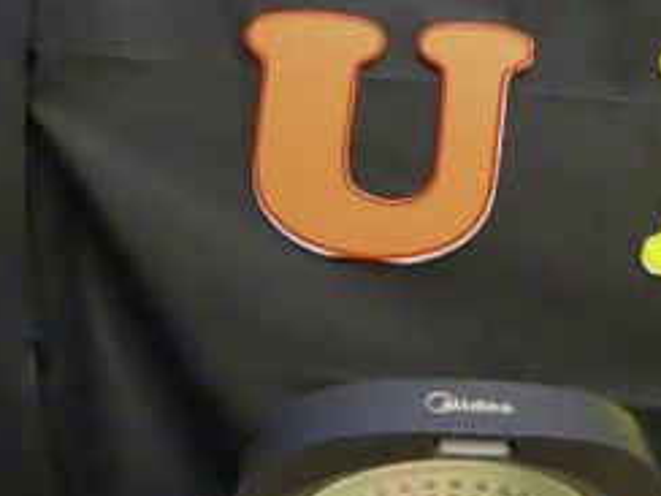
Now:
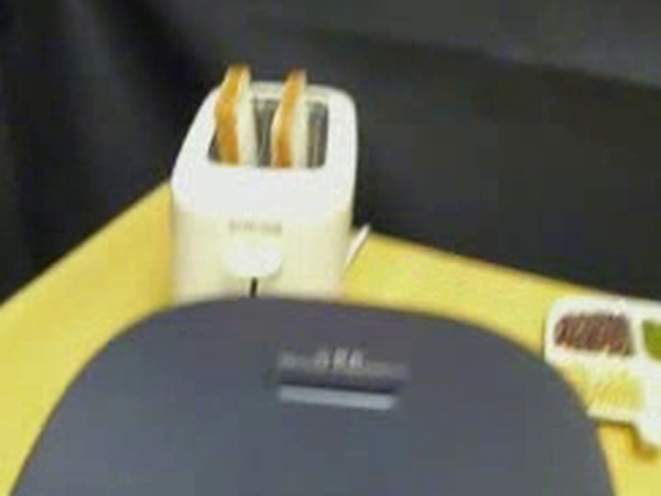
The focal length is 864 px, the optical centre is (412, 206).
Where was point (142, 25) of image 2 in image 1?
[173, 378]
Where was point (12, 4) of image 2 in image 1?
[49, 336]
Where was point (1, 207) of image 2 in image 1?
out of view
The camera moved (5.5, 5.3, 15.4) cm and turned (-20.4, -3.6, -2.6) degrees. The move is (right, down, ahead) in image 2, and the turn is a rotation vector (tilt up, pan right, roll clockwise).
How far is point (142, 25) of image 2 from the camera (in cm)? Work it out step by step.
In image 1: (173, 378)
Lens distortion: too large to triangulate
Depth by eye ≈ 85.0 cm
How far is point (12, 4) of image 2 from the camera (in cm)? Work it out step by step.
In image 1: (49, 336)
Lens distortion: too large to triangulate
Depth by eye ≈ 84.2 cm
